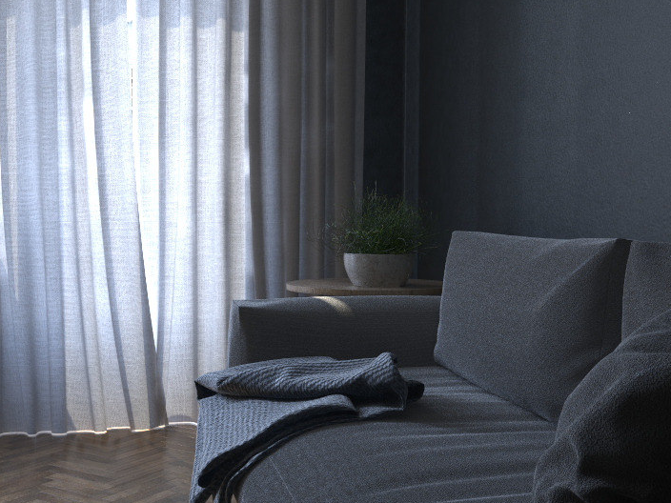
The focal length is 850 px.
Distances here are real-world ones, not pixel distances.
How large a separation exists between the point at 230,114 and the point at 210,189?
309 mm

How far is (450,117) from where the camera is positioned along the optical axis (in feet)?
10.6

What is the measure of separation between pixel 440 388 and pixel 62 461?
1509mm

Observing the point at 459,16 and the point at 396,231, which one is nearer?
the point at 396,231

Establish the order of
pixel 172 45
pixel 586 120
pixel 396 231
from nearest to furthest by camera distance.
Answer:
pixel 586 120, pixel 396 231, pixel 172 45

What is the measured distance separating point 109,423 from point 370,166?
5.04 ft

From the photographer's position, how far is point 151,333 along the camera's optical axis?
3.38 m

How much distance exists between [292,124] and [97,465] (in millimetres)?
1503

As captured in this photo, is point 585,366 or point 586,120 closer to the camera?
point 585,366

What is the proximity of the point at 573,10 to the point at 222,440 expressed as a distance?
1.48 meters

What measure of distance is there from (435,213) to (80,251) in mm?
1388

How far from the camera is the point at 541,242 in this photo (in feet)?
6.38

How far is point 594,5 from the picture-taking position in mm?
2196

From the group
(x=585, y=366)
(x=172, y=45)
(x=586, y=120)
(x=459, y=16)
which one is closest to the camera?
(x=585, y=366)

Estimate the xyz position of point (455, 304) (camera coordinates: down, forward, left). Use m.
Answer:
(0.13, 2.09, -0.30)

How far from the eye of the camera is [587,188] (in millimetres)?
2230

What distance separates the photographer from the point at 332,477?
1.40 metres

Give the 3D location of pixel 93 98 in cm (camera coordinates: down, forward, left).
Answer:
(-58, 327, 92)

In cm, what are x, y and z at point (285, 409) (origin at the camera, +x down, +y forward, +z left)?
(34, 183, 11)

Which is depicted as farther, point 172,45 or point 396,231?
point 172,45

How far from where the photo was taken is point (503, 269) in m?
1.93

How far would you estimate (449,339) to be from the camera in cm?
211

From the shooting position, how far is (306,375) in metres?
1.92
